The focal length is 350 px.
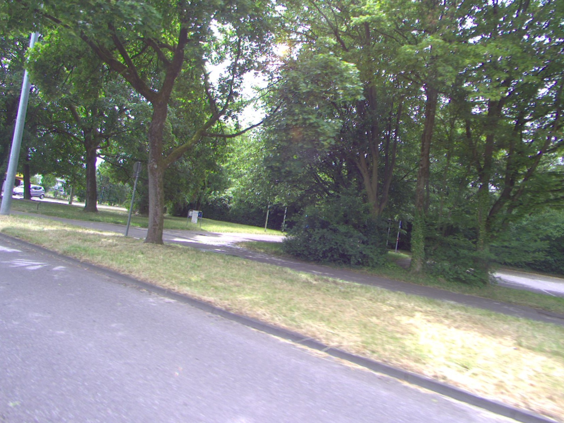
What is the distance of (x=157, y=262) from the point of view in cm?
819

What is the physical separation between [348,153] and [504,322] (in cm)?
955

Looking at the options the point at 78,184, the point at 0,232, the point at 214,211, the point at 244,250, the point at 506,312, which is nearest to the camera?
the point at 506,312

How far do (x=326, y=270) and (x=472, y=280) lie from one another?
17.9ft

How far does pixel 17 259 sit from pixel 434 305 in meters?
9.03

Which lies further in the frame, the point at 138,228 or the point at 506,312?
the point at 138,228

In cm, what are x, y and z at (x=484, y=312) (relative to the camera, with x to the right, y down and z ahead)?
(460, 221, 772)

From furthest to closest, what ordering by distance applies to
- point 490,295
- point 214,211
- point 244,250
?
point 214,211, point 244,250, point 490,295

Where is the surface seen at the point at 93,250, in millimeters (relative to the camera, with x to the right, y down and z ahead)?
(-4542, 911, 8481)

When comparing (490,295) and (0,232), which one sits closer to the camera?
(0,232)

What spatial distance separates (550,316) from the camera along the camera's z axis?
365 inches

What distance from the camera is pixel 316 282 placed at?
8883 mm

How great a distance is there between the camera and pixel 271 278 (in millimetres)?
8572

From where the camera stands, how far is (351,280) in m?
10.8

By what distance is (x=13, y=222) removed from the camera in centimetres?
1262

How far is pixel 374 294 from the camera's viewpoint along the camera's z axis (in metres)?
8.10

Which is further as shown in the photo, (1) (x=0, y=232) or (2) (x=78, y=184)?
(2) (x=78, y=184)

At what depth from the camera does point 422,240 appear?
530 inches

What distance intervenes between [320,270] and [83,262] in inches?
289

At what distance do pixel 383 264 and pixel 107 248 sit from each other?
10769 millimetres

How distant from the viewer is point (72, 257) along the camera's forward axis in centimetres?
815

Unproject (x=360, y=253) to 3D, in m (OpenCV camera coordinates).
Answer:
(3.14, 1.62, 13.91)

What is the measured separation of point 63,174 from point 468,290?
115 feet
